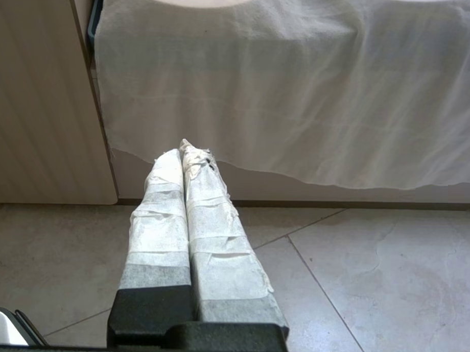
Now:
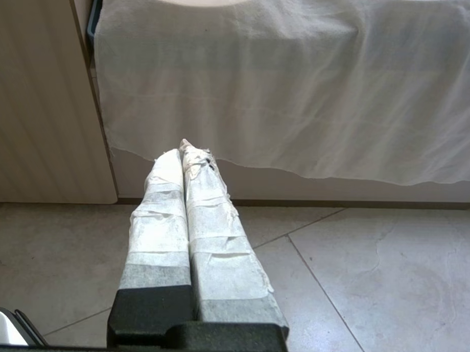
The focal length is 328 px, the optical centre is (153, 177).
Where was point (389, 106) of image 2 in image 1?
[388, 107]
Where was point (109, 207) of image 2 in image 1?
[109, 208]
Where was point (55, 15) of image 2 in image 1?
[56, 16]
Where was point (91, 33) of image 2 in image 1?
[92, 34]
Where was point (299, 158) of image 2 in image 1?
[299, 159]
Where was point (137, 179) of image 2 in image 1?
[137, 180]
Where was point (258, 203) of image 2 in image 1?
[258, 204]
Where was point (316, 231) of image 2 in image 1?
[316, 232]
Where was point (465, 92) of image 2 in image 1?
[464, 92]
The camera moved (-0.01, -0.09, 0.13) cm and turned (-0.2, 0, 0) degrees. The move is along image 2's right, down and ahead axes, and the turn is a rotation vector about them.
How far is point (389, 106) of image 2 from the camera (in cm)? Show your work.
Match in image 1: (388, 107)
Lens distortion: small
With the camera's turn undone = (388, 107) rotated by (0.2, 0, 0) degrees = (388, 106)
Shift in x = 388 - 389 = -1 px, too small to triangulate
Estimated depth ≈ 44.9 cm
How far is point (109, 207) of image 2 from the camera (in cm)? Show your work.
Match in image 1: (109, 208)
Lens distortion: small
With the camera's turn undone = (109, 208) rotated by (0.2, 0, 0) degrees = (109, 207)
Shift in x = 109 - 109 = 0 px, too small to triangulate
Estimated depth ≈ 76.8 cm
